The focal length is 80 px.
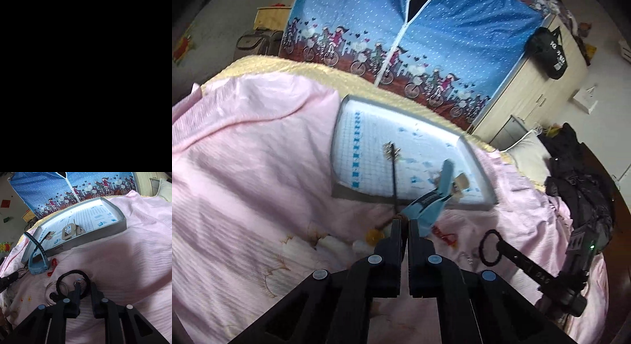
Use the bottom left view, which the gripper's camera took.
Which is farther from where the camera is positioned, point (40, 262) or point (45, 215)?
point (45, 215)

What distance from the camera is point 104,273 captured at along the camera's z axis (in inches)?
4.67

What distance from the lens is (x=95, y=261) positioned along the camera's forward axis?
0.14 meters

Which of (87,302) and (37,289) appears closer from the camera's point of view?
(87,302)

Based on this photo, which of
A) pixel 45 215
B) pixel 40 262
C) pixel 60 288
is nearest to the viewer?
pixel 60 288

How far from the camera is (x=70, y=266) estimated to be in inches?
5.60

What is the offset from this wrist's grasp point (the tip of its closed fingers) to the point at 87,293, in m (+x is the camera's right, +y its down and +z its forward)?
(0.002, 0.003, -0.021)

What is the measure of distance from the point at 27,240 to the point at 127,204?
19.26 inches

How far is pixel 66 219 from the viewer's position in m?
0.32

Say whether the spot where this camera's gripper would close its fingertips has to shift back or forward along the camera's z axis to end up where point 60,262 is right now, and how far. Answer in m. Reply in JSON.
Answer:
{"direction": "forward", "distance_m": 0.027}

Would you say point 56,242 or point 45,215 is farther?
point 45,215

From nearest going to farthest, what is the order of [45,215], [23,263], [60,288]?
[60,288] < [23,263] < [45,215]

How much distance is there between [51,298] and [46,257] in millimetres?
98

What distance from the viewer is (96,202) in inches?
11.74

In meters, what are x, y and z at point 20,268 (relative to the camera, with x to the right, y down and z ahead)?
(-0.248, 0.036, 0.234)

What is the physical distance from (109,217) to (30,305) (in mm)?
296

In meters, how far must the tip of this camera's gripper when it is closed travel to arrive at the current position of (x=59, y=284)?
0.04

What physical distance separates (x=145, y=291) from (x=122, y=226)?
131 mm

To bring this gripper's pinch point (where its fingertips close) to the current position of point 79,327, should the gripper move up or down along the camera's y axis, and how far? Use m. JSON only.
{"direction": "down", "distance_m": 0.044}

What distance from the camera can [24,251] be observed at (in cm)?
30.7

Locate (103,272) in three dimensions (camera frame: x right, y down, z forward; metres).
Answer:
(0.026, 0.022, 0.120)

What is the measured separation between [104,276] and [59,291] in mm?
74

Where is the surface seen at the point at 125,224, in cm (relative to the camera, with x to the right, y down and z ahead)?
(8.3, -7.2, 14.9)

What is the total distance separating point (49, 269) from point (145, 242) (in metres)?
0.21

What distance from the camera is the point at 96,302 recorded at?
0.238ft

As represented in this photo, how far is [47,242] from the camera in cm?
26.8

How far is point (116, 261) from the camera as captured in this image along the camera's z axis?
0.12m
